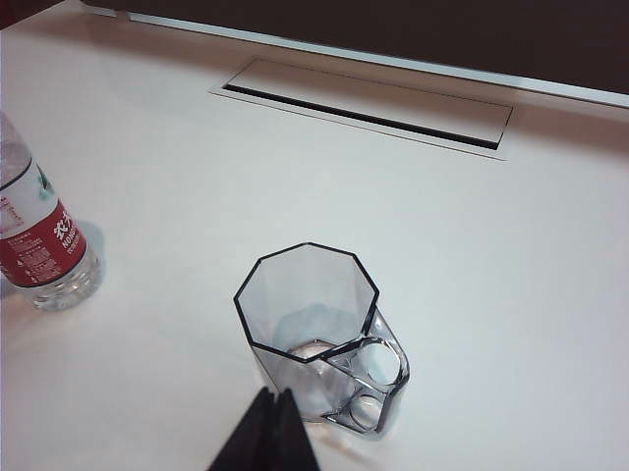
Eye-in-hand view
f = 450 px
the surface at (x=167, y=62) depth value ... 68.6 cm
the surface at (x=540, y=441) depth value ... 28.8 cm
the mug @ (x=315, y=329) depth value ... 33.1 cm
